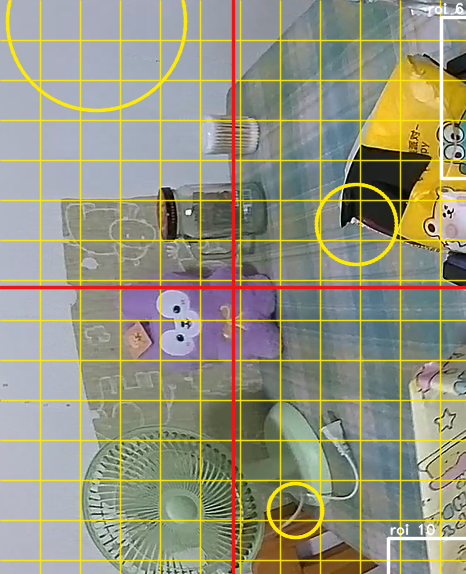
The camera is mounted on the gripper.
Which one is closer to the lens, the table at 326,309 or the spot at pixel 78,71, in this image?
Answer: The table at 326,309 is in front.
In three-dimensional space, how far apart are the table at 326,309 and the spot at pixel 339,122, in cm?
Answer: It comes to 20.7 cm.
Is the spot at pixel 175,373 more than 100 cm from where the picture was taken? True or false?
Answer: false
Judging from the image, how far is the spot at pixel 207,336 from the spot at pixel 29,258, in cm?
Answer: Best guess: 28.3 cm.
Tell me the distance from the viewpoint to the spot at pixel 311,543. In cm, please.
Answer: I'd say 73.4 cm.
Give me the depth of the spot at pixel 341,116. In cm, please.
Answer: About 40.3 cm.
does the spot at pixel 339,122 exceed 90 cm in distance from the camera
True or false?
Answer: false
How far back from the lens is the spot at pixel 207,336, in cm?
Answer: 59.9 cm from the camera.
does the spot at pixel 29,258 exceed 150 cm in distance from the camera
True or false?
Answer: false
